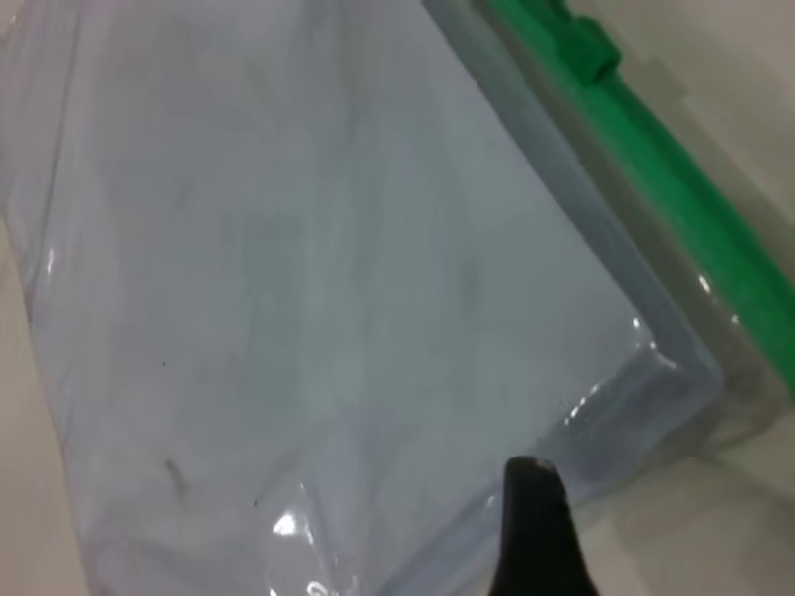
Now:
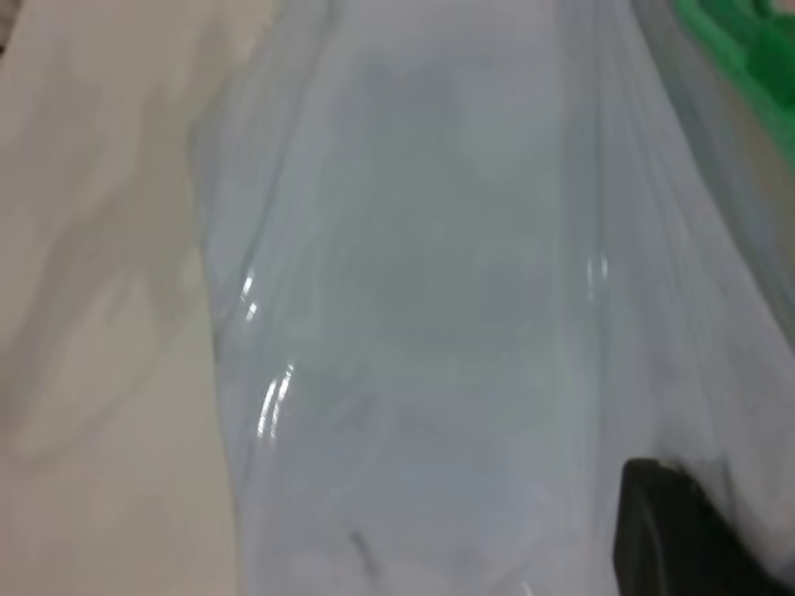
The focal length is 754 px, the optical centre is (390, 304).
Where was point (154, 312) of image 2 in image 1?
out of view
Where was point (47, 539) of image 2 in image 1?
out of view
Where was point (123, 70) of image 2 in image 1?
out of view
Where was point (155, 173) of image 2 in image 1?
out of view
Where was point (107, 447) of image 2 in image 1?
out of view
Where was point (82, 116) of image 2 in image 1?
out of view
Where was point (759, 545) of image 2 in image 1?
on the gripper
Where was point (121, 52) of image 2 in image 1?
out of view
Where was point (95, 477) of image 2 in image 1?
out of view
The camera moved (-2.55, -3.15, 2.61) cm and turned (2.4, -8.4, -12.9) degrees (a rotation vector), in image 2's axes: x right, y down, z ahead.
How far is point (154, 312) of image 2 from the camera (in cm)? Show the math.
Match in image 1: out of view, so can't triangulate
Estimated depth ≈ 31.3 cm
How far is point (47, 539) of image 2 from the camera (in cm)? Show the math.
Match in image 1: out of view, so can't triangulate
Estimated depth ≈ 33.7 cm
